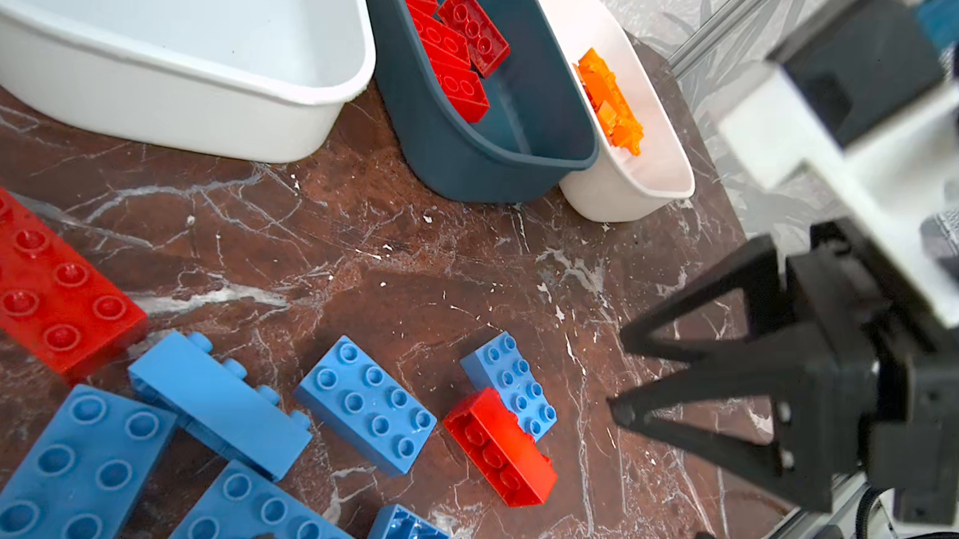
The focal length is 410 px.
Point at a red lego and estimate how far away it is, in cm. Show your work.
Location: (481, 424)
Edge pixels: (465, 401), (544, 503)
Size in the image = √((544 − 465)² + (503 − 401)²) = 129 px
Actual size ≈ 6.7 cm
Distance from the camera = focal length × actual size / size in the image = 410 × 6.7 / 129 = 21.3 cm
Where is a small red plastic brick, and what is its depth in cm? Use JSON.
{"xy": [461, 11], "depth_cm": 35.8}
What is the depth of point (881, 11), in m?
0.098
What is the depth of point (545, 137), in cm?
36.4
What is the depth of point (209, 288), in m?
0.194
